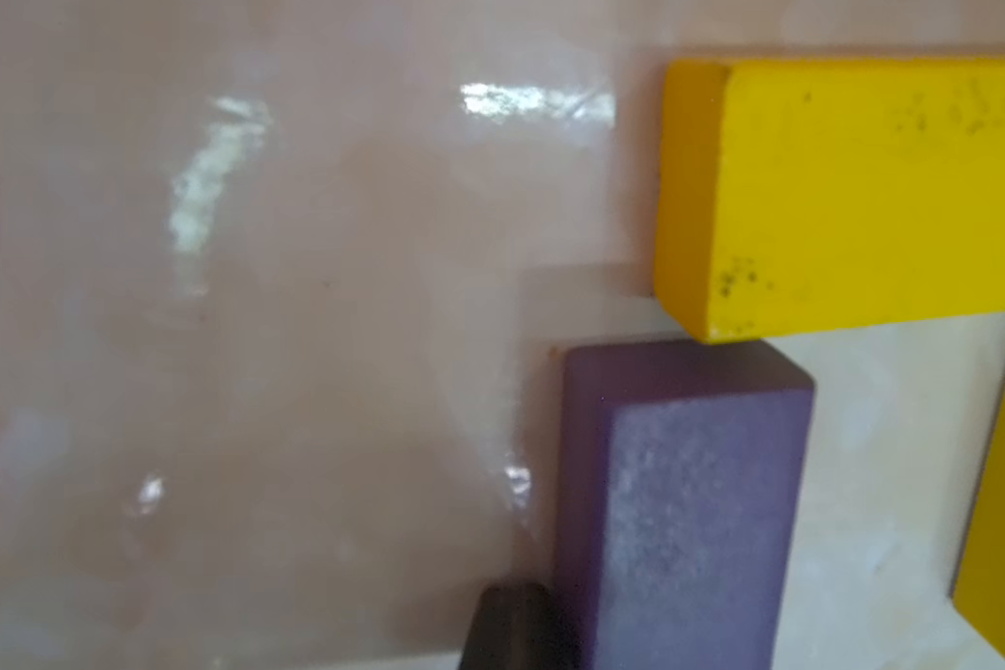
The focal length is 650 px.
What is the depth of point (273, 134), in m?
0.07
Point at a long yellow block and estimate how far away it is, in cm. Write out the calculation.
Pixel: (870, 190)
Edge pixels: (996, 59), (999, 310)
Apparent span = √((999 − 996)² + (310 − 59)²) = 251 px
Physical span ≈ 2.9 cm
Distance from the camera = focal length × physical span / apparent span = 650 × 2.9 / 251 = 7.5 cm
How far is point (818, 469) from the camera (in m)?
0.10
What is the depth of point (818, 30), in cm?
8.2
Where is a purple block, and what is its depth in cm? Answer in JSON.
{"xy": [684, 435], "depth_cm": 7.7}
